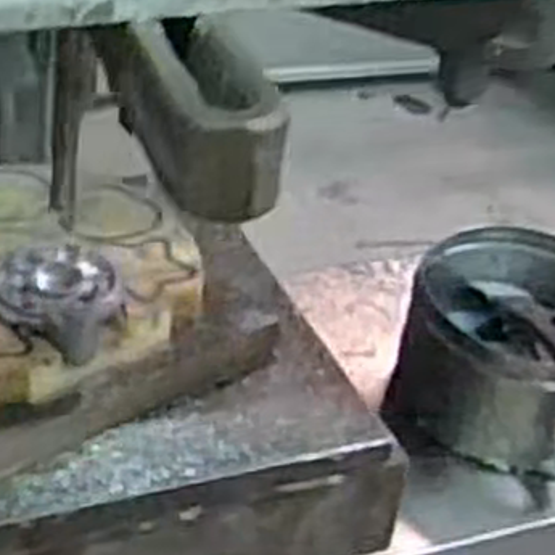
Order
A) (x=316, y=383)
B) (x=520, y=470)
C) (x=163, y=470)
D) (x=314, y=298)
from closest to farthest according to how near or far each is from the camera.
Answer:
(x=163, y=470) → (x=316, y=383) → (x=520, y=470) → (x=314, y=298)

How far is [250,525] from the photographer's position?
0.562 meters

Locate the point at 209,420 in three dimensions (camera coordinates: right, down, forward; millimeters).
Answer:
(-31, 65, 557)

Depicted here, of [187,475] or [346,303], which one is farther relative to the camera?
[346,303]

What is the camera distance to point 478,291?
30.39 inches

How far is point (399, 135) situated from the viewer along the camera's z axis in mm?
1313

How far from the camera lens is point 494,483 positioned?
2.328 ft

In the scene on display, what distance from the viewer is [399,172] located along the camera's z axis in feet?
4.271

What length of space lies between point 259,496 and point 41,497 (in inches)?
4.00

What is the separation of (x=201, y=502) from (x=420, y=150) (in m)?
0.820

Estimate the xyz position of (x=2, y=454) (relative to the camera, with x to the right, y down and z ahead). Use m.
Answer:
(-0.115, 0.074, 0.503)

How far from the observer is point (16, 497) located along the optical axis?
504mm

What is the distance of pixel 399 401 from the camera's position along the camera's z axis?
72.7cm

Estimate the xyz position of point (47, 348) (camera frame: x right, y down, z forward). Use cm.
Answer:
(-10.0, 3.1, 52.5)

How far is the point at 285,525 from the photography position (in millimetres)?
570

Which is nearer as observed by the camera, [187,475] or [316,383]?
[187,475]

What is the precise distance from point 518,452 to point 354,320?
5.77 inches

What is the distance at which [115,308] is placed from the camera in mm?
552

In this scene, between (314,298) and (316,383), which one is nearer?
(316,383)

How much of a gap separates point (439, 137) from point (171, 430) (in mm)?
805

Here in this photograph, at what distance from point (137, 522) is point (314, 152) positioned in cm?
66.7

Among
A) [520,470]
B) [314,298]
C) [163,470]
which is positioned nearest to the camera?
[163,470]

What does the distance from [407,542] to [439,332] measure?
0.118 meters
